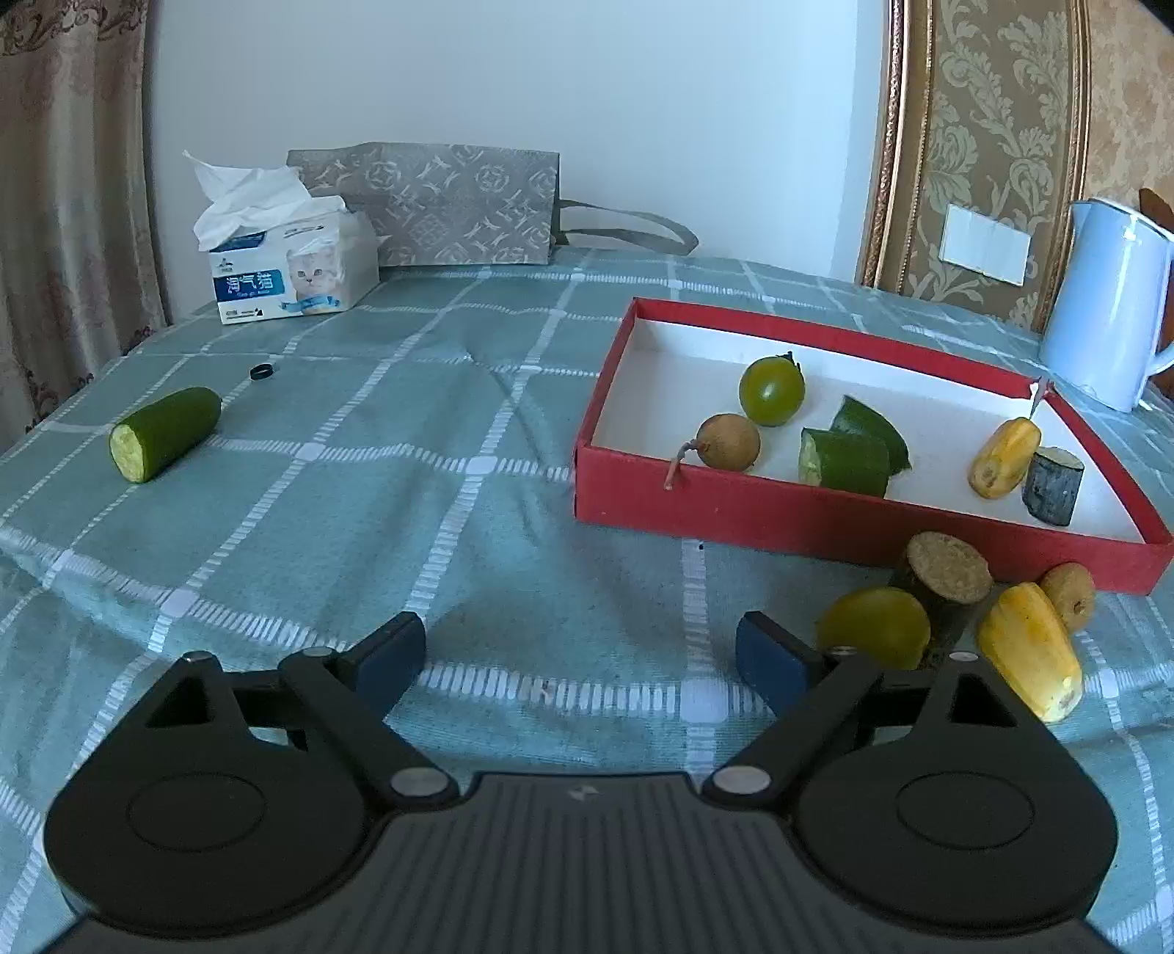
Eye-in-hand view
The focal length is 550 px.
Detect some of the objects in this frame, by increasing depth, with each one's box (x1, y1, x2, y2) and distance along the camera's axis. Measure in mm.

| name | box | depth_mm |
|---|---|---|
| green round fruit | [817, 586, 930, 670] | 132 |
| wooden log piece | [889, 531, 993, 669] | 144 |
| cut green cucumber | [798, 428, 890, 497] | 198 |
| cut green cucumber | [109, 387, 222, 483] | 209 |
| yellow striped fruit | [969, 418, 1042, 499] | 217 |
| brown round fruit | [695, 413, 761, 472] | 222 |
| cut green cucumber | [831, 396, 911, 476] | 229 |
| green round fruit | [739, 353, 806, 426] | 254 |
| red and white tray | [575, 299, 1174, 594] | 326 |
| white tissue pack | [188, 156, 379, 324] | 367 |
| gray patterned bag | [287, 142, 698, 267] | 472 |

